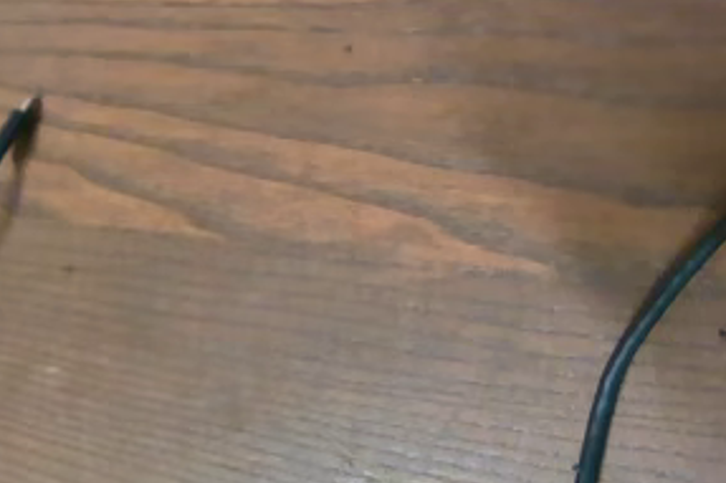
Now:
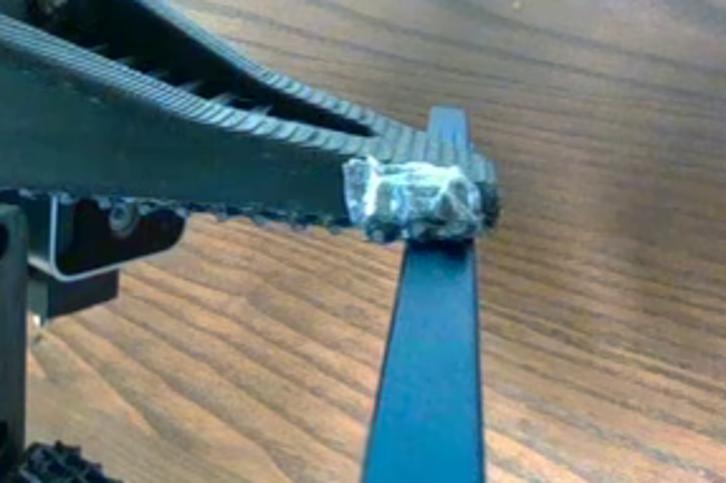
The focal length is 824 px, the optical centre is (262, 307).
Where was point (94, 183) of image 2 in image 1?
moved
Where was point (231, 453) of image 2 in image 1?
out of view
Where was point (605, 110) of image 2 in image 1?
out of view
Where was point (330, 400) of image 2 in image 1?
out of view
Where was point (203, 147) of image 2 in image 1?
moved
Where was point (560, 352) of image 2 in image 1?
out of view
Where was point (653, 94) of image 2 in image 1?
out of view
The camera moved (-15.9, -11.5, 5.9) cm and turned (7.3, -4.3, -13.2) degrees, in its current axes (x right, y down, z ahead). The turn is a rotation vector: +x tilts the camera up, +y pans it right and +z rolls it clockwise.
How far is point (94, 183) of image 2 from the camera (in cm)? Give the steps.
Same point in image 1: it moved, so can't triangulate
Depth by eye ~ 7.7 cm
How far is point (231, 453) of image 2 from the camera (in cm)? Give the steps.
Same point in image 1: out of view, so can't triangulate
Depth by eye ~ 33.8 cm
